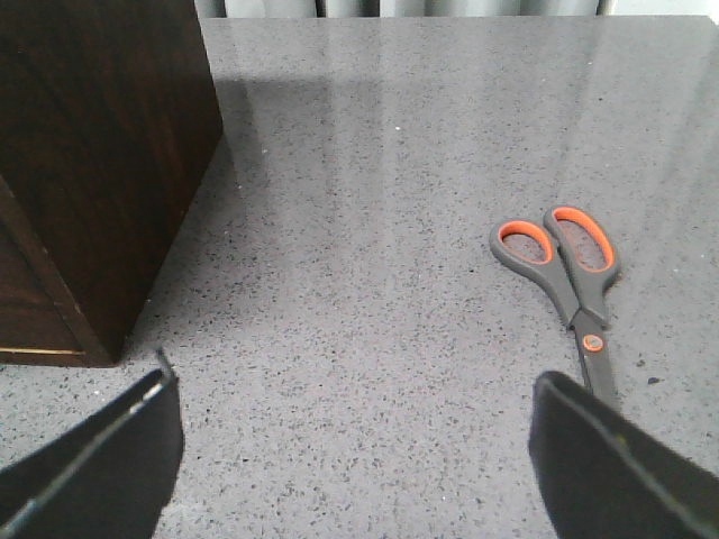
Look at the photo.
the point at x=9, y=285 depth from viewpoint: 10.6 inches
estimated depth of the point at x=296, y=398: 11.8 inches
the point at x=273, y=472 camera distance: 10.7 inches
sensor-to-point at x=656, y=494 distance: 2.9 inches
